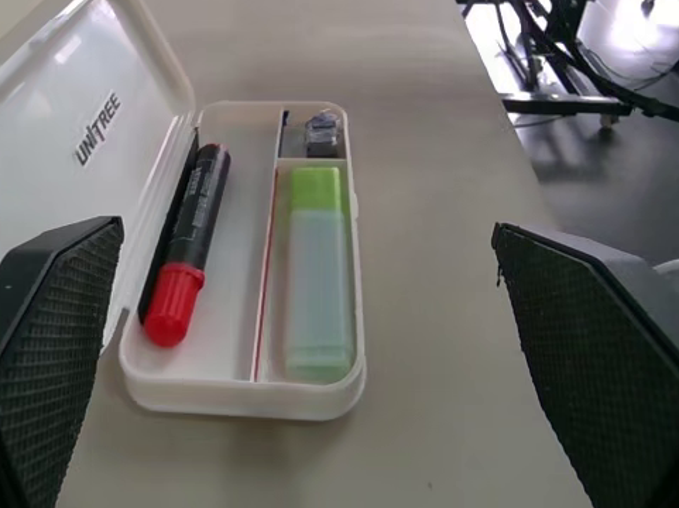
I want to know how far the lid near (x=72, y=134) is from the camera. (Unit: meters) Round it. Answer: Approximately 0.21 m.
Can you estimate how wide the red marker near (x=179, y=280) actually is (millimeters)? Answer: Approximately 15 mm.
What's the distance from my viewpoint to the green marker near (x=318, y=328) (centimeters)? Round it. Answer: Approximately 21 cm.
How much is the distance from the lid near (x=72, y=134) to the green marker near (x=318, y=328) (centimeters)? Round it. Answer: Approximately 12 cm.
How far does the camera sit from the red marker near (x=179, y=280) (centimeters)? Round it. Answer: Approximately 22 cm.
